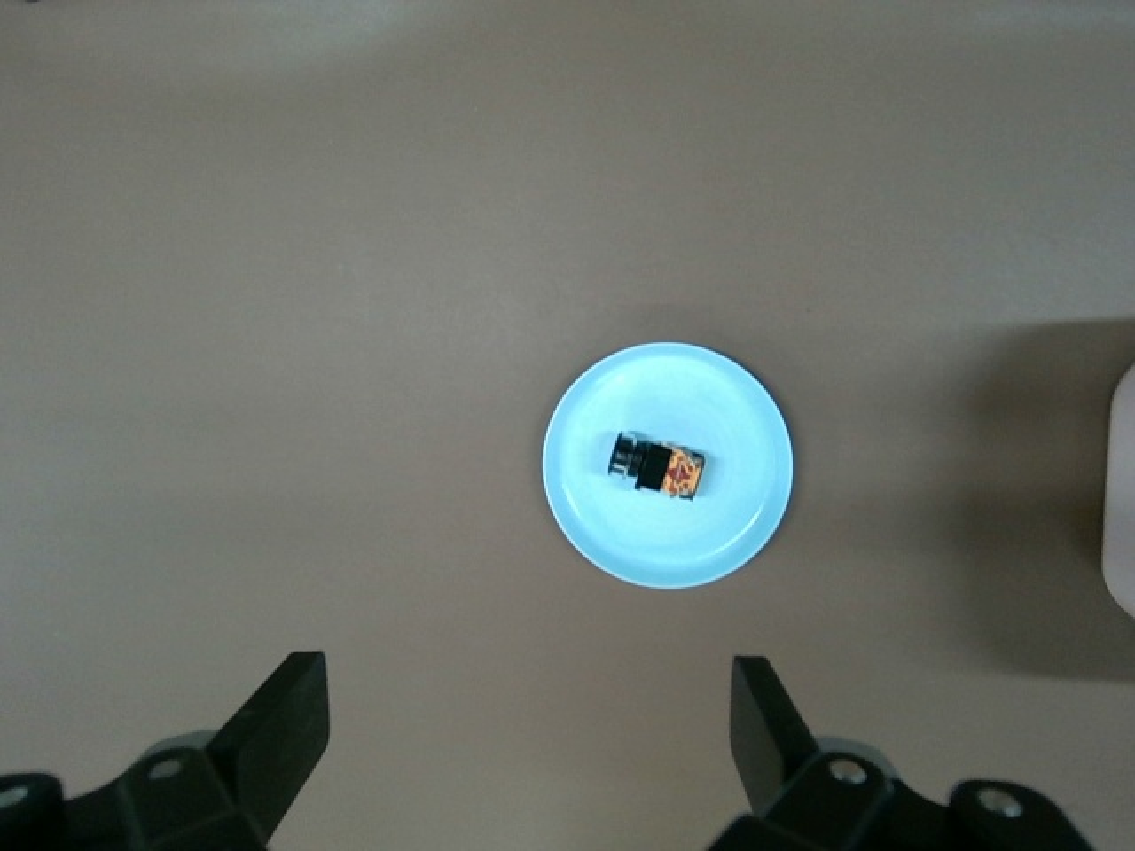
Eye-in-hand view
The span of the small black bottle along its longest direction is 66 mm.
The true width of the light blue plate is 185 mm.
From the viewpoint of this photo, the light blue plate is 515 mm away.
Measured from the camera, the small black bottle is 500 mm away.
